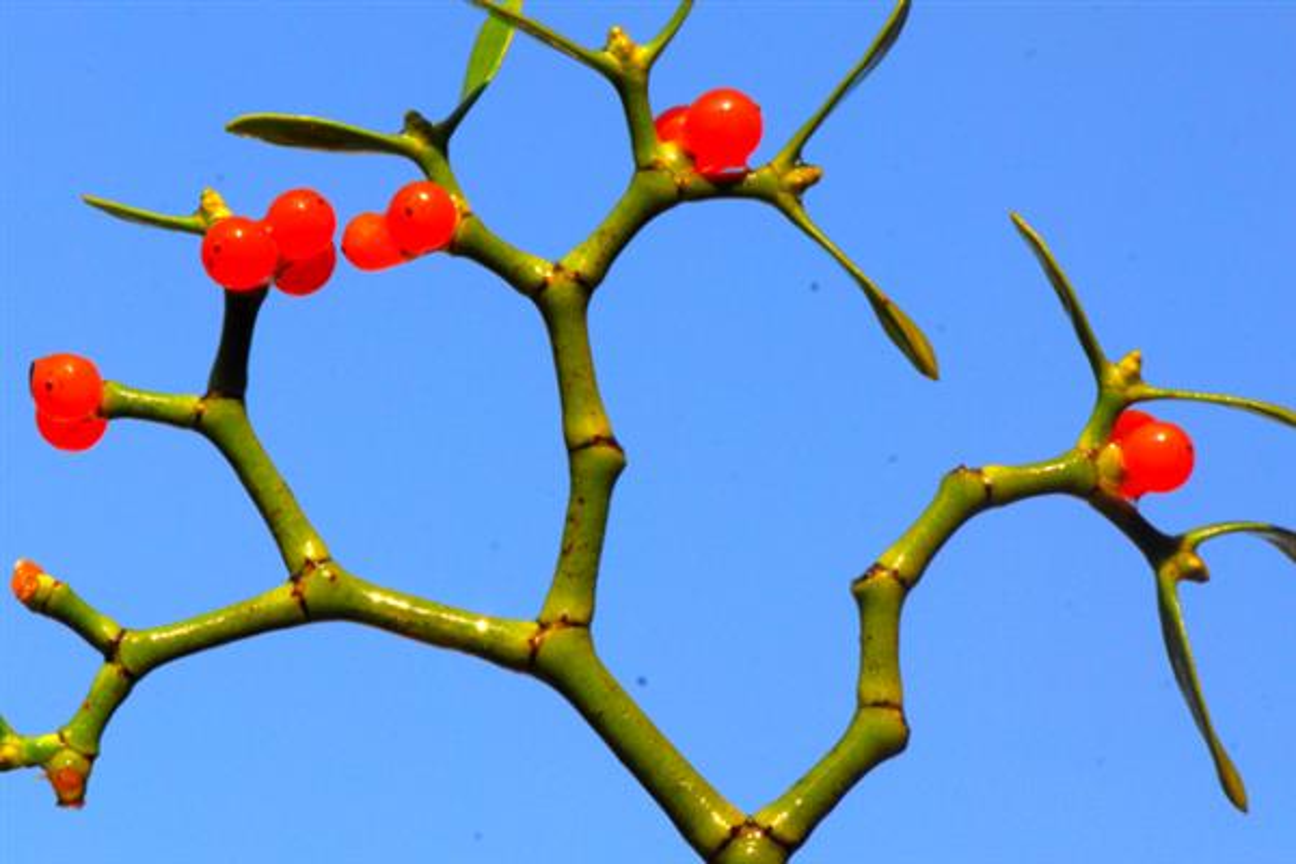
Operator: Work out how far the single red berry located at (722,132) is from the camera's viewpoint. [centimetres] Just the number.
Robot: 34.3
Operator: Tell me the distance from the camera to the narrow green leaf located at (1193,683). [centimetres] Just the number.
Robot: 34.7
Operator: The narrow green leaf located at (1193,683) length (centimetres)? Just the number.
Robot: 2.6
